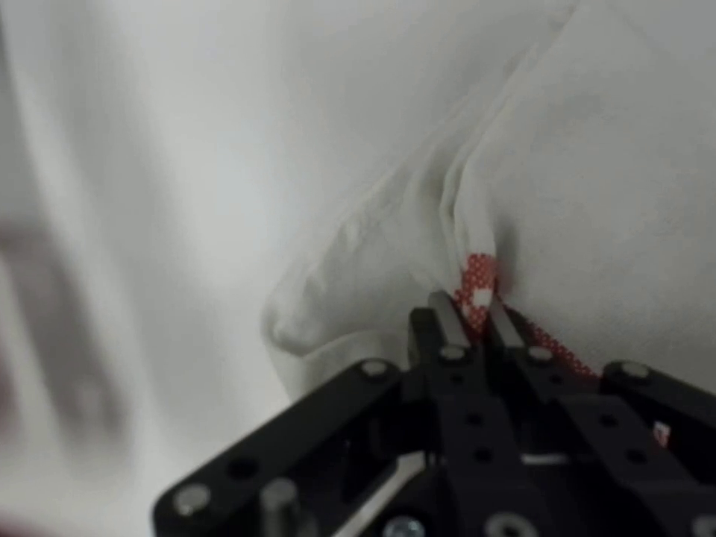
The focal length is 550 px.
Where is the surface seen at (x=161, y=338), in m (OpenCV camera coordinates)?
(-0.077, 0.027, 0.215)

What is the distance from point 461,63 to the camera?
16.4 centimetres

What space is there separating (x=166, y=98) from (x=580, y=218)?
5.34 inches

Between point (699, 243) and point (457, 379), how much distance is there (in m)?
0.10

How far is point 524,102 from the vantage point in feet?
0.54

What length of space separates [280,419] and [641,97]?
0.450ft

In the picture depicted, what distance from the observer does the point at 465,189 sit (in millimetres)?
170

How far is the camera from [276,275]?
0.656 feet

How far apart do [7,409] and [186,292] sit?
0.332 ft

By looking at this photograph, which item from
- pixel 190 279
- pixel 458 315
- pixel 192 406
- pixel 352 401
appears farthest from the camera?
pixel 192 406

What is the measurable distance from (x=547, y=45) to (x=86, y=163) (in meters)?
0.15

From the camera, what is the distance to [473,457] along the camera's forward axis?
8.9 centimetres

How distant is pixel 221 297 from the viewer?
0.21 metres

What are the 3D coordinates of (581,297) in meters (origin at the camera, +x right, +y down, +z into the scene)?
(0.071, 0.009, 0.175)

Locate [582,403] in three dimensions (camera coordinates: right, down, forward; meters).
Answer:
(0.043, 0.026, 0.103)

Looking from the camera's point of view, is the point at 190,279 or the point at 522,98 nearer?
the point at 522,98

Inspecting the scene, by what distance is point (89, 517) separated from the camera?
255 mm

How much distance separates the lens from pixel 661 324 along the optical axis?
0.568 ft

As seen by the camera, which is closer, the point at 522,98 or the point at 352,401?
the point at 352,401

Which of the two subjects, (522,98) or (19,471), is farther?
(19,471)

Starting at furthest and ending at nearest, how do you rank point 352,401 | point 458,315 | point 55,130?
point 55,130 → point 458,315 → point 352,401

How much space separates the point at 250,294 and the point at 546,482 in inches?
5.33

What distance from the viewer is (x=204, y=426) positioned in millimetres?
232
